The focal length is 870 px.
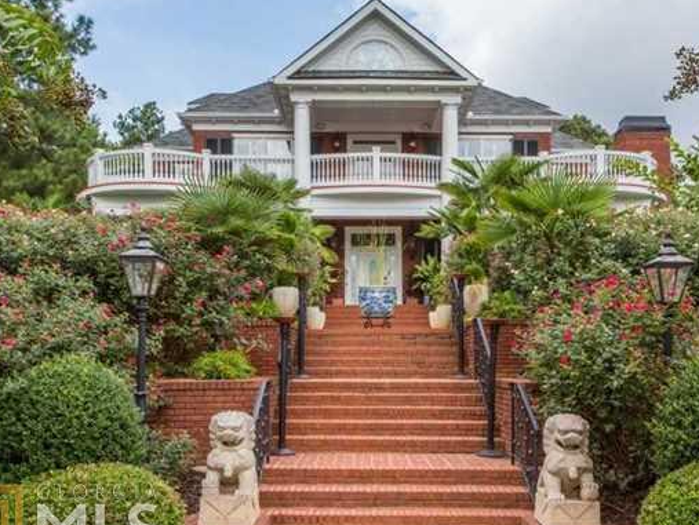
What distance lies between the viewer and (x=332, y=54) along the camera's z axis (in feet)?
66.0

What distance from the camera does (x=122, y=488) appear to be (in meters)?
5.94

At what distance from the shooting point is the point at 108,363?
8785 mm

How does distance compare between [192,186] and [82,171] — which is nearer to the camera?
[192,186]

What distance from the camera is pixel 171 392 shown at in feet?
30.3

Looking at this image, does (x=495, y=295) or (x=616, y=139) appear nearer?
(x=495, y=295)

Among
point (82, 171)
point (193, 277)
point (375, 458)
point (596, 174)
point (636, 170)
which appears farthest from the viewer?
point (82, 171)

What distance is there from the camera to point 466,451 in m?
9.16

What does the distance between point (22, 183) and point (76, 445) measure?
49.2 feet

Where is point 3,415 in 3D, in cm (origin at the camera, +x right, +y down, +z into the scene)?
(-267, 118, 682)

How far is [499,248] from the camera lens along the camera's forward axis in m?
11.8

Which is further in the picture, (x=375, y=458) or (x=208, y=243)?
(x=208, y=243)

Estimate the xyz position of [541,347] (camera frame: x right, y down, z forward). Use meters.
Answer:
(1.88, 0.84, 8.44)

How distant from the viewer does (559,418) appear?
6.87m

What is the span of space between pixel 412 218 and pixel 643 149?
21.2 feet

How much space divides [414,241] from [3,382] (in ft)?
46.7

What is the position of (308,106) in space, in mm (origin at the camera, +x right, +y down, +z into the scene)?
(-946, -3575, 19901)

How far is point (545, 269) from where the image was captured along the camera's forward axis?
35.1 feet

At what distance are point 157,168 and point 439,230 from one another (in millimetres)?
7484

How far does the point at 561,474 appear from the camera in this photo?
6.73 metres

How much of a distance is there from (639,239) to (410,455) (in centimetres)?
394

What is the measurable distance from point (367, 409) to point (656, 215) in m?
4.40

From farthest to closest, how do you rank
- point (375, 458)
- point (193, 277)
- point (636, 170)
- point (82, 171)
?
point (82, 171) > point (193, 277) > point (375, 458) > point (636, 170)
